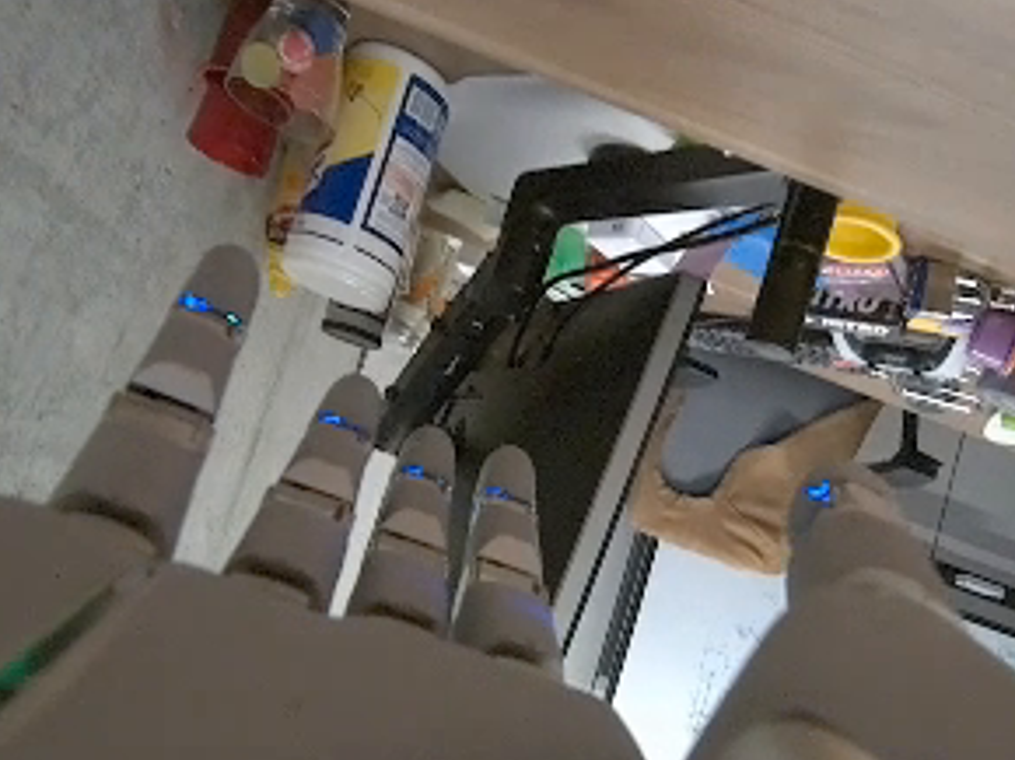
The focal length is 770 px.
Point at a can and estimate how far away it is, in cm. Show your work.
Position in the image: (351, 243)
Edges: (320, 159), (424, 192)
Size in the image = √((424 − 320)² + (192 − 159)²) = 109 px
Real size ≈ 9.5 cm
Distance = focal length × real size ÷ size in the image = 770 × 9.5 ÷ 109 = 67.1 cm
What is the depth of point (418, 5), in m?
0.406
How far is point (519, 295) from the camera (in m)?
0.652
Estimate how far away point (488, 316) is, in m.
0.674
